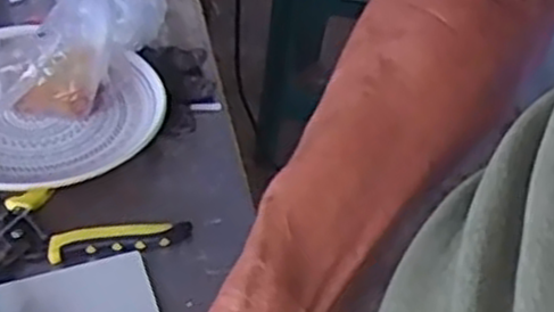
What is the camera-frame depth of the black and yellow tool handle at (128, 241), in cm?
61.5
